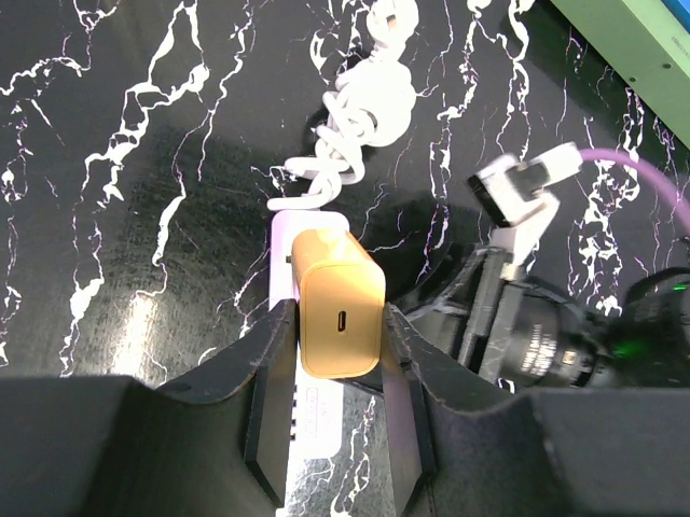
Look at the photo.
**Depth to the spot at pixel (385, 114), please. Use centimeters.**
Roughly 27.7cm.

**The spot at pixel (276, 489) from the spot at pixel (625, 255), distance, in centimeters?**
Roughly 40.4cm.

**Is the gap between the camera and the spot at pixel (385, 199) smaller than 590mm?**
Yes.

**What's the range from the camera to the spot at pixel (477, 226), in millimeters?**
Roughly 343mm.

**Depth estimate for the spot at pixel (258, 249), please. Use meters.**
Roughly 0.293m.

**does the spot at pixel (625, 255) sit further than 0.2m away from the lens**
Yes.

